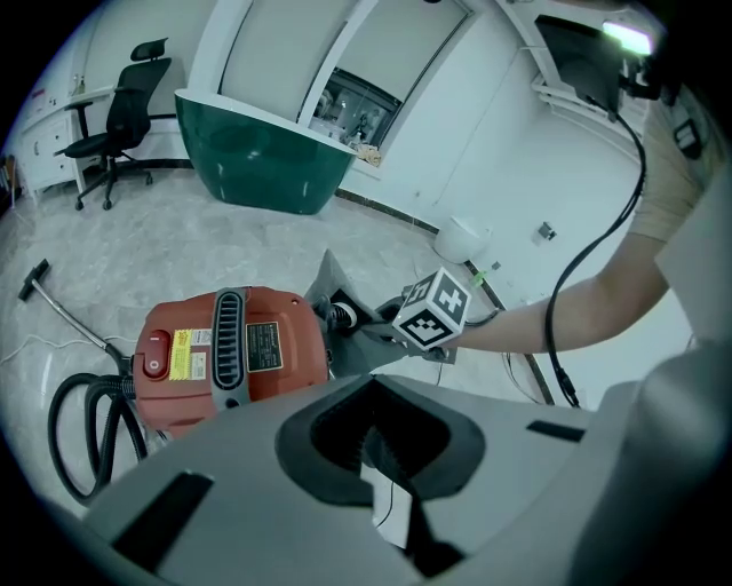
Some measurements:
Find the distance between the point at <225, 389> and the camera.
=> 119 millimeters.
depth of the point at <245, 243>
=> 775 millimeters.
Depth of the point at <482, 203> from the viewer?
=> 1946 millimeters.
